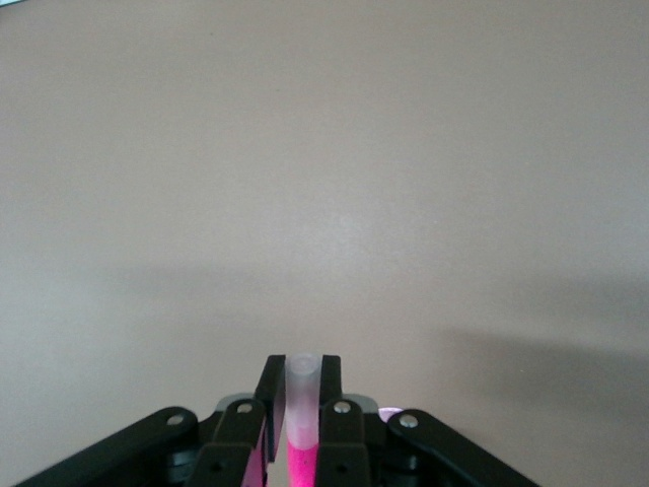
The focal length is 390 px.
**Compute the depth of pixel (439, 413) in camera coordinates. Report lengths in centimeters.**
32.3 cm

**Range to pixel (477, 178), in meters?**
0.320 m

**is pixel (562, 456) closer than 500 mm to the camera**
Yep

